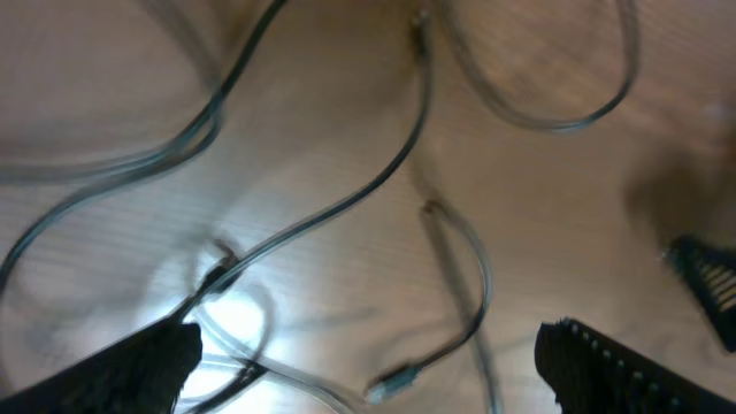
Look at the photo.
Between the spot at 418,238 and the spot at 143,191, the lens is nearest to the spot at 143,191.
The distance between the lens and the spot at 162,343 is 3.4 in.
Between the spot at 659,260 and the spot at 447,179, the greater distance from the camera belongs to the spot at 659,260.
In camera coordinates, the spot at 590,373 has a depth of 3.1 in.
The camera's distance to the spot at 60,315 comes out to 8.2 in.
The distance from the spot at 60,315 to the spot at 143,191 is 3.3 in.
